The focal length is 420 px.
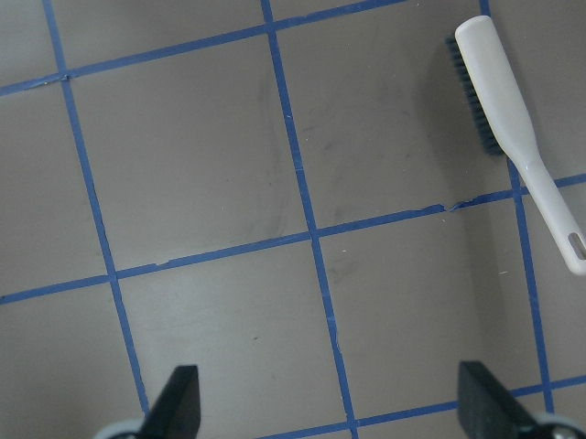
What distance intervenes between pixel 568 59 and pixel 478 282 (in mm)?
270

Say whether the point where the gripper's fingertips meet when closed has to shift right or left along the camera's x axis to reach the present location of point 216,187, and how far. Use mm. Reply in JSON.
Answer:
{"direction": "left", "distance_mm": 106}

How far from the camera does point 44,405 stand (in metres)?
0.524

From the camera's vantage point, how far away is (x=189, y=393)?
0.132m

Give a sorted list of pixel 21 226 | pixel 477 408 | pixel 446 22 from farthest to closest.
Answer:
pixel 21 226 → pixel 446 22 → pixel 477 408

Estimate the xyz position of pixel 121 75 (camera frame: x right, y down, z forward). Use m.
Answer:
(-0.201, -0.161, 0.480)

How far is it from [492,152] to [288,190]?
0.236m

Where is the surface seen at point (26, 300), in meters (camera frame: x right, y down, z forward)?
(-0.330, 0.102, 0.510)

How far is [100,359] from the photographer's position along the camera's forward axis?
51.7cm

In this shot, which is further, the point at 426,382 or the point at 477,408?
the point at 426,382

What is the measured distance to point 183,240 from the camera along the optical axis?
499mm

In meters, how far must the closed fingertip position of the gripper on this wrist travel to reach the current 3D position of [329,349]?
0.366

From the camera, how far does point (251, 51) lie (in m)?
0.475

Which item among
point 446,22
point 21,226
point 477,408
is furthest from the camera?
point 21,226

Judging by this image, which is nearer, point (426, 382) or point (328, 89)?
point (328, 89)

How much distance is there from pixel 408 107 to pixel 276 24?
175 mm

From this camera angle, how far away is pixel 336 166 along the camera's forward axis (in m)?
0.488

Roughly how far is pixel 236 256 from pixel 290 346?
12.7 cm

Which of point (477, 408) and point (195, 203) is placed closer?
point (477, 408)

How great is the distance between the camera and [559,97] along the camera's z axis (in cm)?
47.5

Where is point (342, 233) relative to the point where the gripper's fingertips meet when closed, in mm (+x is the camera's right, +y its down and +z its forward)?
(41, -40, 336)

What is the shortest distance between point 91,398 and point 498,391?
1.765 feet

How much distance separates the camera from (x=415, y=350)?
50.9 cm

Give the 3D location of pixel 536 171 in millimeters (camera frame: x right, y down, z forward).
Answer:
(237, -45, 422)

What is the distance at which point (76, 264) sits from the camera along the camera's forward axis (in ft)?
1.654

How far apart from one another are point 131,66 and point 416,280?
1.348ft

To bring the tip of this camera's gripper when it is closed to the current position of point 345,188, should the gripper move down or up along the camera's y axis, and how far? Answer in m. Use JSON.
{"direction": "up", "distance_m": 0.092}
